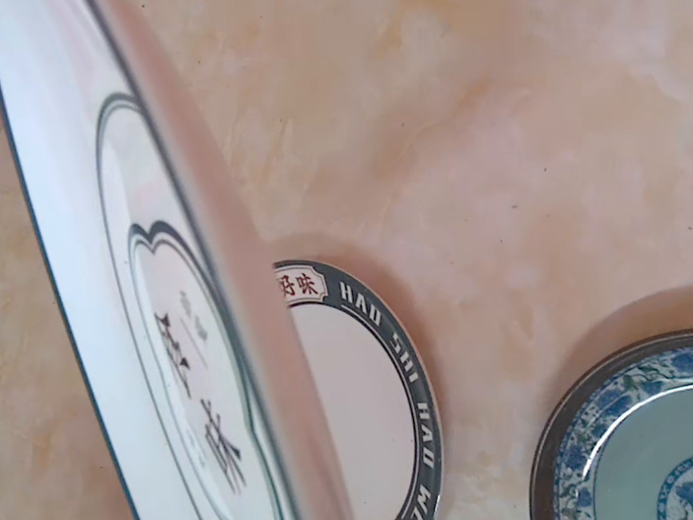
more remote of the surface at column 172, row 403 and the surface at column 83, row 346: The surface at column 83, row 346
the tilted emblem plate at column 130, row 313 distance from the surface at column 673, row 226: 21.4 cm
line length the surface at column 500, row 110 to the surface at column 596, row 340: 10.9 cm
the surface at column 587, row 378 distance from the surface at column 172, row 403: 18.0 cm
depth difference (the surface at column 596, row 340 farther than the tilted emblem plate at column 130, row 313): 11.7 cm
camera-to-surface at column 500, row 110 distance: 31.5 cm
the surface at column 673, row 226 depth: 26.8 cm
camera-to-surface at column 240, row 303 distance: 6.6 cm
